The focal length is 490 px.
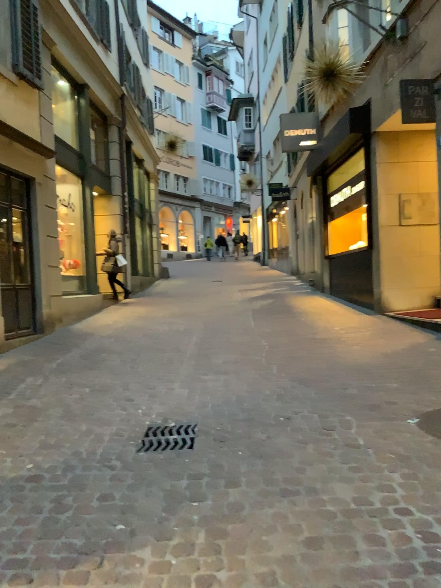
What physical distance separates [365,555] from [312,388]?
221 centimetres

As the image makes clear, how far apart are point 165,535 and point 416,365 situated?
3194 mm

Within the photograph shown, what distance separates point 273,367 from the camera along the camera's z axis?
488 centimetres

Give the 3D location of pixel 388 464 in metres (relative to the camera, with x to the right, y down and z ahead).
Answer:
(0.94, 0.98, 2.73)

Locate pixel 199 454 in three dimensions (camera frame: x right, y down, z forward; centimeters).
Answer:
(-12, 102, 297)

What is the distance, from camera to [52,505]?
2445 millimetres

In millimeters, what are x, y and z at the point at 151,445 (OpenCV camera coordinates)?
(-435, 1011, 3131)

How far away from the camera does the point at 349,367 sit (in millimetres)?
4688

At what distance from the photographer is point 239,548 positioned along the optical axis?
6.75ft

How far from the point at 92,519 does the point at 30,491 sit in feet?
1.63

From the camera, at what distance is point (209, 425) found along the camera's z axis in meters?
3.45

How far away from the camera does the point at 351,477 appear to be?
2598 millimetres

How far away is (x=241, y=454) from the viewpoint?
2.94m

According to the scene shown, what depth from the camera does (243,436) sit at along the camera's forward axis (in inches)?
127

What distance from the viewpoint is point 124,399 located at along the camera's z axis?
13.4ft

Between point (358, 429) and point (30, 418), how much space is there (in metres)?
2.41
